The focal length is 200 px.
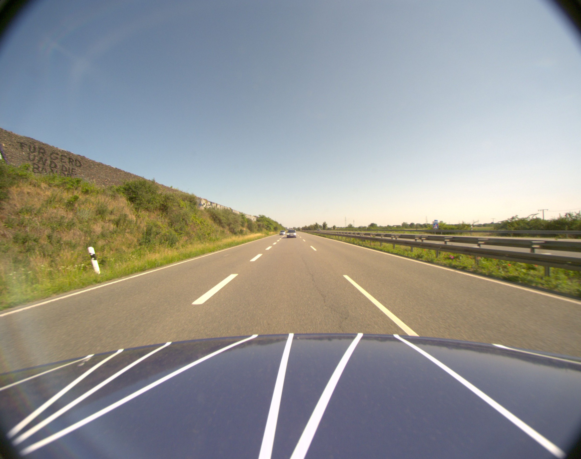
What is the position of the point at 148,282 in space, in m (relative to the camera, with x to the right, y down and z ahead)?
(-5.03, 1.79, 7.16)

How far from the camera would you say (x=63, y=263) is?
848cm

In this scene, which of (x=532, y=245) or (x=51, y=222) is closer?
(x=532, y=245)

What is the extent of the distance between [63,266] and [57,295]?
4.04 metres

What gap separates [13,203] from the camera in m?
9.14

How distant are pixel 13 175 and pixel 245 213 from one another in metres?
57.4

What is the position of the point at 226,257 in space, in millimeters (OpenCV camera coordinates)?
(-4126, 1656, 13021)

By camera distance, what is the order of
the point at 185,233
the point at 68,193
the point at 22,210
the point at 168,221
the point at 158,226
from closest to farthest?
the point at 22,210 < the point at 68,193 < the point at 158,226 < the point at 168,221 < the point at 185,233

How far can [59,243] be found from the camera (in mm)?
9331

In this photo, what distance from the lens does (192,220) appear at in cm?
2297

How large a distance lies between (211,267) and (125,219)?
8.57 m

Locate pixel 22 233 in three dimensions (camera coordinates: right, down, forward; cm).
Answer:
(-1110, 7, 840)

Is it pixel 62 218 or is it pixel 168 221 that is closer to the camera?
pixel 62 218

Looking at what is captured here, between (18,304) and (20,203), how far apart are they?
26.4 ft

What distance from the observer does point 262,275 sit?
7.62m

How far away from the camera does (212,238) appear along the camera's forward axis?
23.9 m

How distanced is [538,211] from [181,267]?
3901 cm

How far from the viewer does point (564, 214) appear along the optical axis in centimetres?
2271

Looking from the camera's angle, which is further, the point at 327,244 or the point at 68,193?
the point at 327,244

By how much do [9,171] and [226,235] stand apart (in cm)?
2259

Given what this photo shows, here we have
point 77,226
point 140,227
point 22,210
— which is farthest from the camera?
point 140,227

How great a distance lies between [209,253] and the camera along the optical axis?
15923 mm

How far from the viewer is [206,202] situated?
3597cm
